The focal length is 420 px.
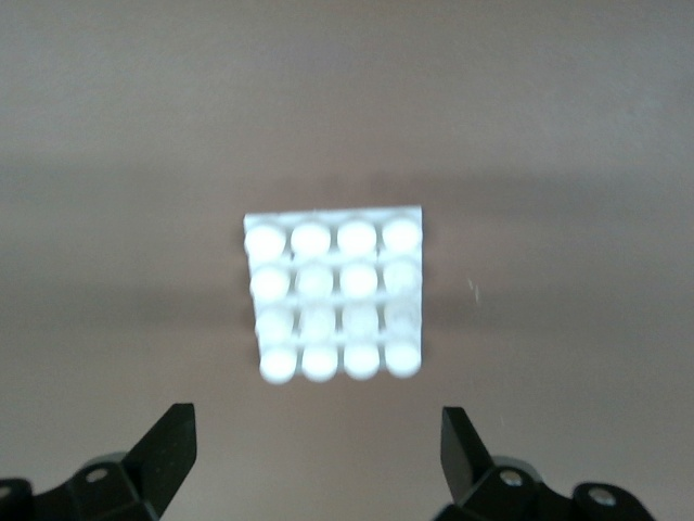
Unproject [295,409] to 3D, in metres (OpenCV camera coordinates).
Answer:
(-0.046, 0.124, 0.353)

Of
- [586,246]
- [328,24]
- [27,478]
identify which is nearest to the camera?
[328,24]

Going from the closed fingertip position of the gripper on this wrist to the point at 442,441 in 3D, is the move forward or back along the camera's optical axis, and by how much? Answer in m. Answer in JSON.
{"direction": "back", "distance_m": 0.018}

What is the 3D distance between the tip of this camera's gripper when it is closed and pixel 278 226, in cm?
16.3

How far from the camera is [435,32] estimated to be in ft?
0.896

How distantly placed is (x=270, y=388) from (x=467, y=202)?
0.706 feet

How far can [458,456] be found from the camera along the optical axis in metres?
0.124

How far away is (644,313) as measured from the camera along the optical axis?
336 millimetres

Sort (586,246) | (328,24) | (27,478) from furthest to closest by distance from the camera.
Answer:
1. (27,478)
2. (586,246)
3. (328,24)

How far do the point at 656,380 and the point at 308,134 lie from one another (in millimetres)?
352

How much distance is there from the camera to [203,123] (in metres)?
0.285

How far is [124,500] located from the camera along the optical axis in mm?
95

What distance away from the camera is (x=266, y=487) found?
375mm

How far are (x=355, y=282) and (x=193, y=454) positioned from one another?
18.2 cm

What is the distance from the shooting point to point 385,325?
12.57 inches

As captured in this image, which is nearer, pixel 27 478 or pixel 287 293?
pixel 287 293

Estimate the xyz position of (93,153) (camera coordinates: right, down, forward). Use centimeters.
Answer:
(-17.7, -7.5, 28.8)

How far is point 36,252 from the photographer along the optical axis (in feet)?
1.007

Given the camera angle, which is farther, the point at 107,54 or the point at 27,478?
the point at 27,478

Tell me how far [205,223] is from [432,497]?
314mm

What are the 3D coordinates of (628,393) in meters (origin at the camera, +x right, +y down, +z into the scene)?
(0.240, 0.113, 0.358)

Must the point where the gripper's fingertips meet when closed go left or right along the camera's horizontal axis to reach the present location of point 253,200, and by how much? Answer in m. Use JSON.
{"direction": "left", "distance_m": 0.059}

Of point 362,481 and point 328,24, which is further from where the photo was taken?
point 362,481

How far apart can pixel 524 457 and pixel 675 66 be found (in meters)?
0.327

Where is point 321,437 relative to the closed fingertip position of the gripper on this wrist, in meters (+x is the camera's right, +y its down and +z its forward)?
(-0.014, 0.092, 0.197)

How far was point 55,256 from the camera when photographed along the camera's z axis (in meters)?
0.308
